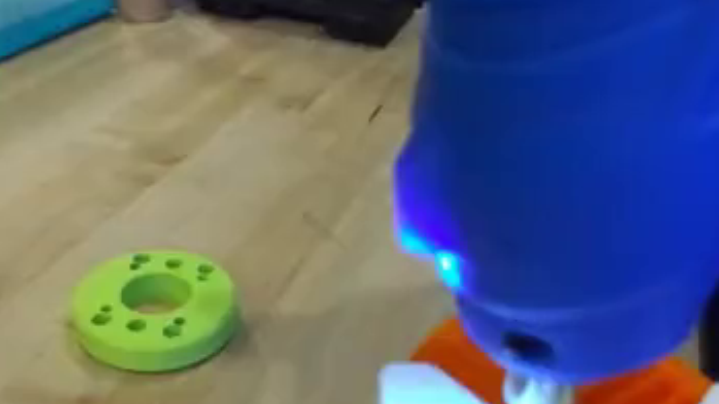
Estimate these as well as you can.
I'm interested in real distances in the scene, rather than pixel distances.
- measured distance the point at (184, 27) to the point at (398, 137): 32 cm
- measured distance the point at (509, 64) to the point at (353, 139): 54 cm
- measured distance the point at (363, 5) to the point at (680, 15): 76 cm
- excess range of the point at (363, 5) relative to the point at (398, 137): 17 cm
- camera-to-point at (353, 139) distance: 65 cm
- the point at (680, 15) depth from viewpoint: 10 cm
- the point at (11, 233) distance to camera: 47 cm
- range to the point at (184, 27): 84 cm
